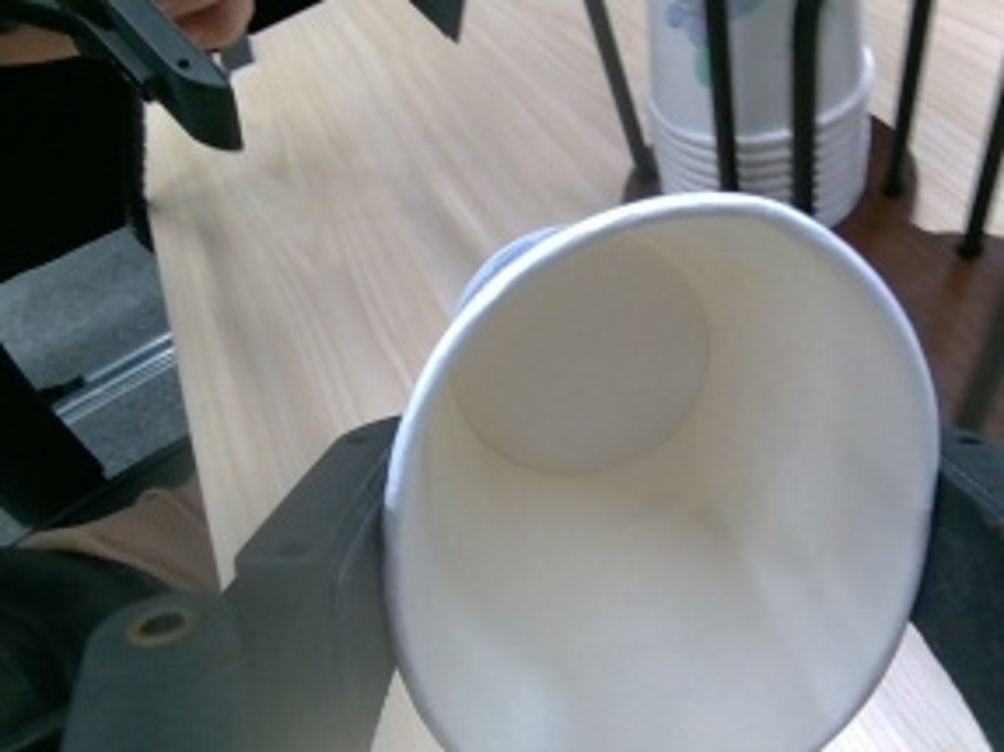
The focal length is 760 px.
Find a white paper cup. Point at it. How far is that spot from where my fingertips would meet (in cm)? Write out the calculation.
Where the fingertips would meet: at (650, 463), depth: about 11.2 cm
White paper cup: at (666, 456), depth: about 16.1 cm
Forward = object depth - fingertip depth = 16.1 - 11.2 = 4.9 cm
Right of the fingertips: about 0.7 cm
Down from the fingertips: about 0.1 cm
Straight-line distance = sqrt(forward^2 + right^2 + down^2) = sqrt(4.9^2 + 0.7^2 + 0.1^2) = 5.0 cm
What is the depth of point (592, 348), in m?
0.149
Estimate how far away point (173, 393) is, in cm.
128.7
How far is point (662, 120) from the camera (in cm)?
24.2
